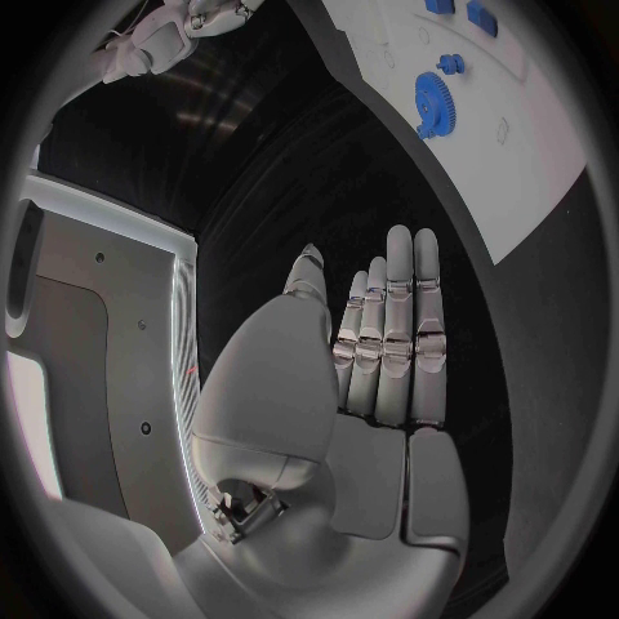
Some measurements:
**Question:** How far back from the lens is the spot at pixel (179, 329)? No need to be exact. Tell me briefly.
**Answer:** Depth: 1188 mm.

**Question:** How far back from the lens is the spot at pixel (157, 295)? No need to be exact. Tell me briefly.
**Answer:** Depth: 1089 mm.

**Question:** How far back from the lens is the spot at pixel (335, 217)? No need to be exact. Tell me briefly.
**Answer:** Depth: 628 mm.

